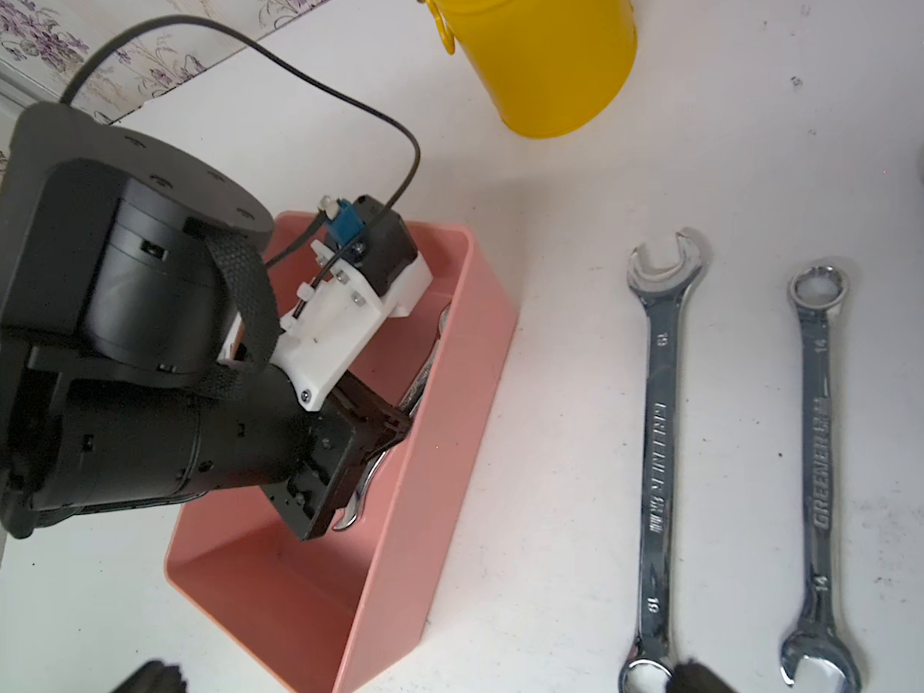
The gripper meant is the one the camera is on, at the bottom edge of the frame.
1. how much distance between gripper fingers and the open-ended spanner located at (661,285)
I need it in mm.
248
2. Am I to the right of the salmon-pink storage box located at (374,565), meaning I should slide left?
yes
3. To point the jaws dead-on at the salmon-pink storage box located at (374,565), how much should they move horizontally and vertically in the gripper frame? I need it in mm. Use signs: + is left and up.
+17, -84
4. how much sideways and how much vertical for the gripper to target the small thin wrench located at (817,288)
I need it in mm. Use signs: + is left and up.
-192, +25
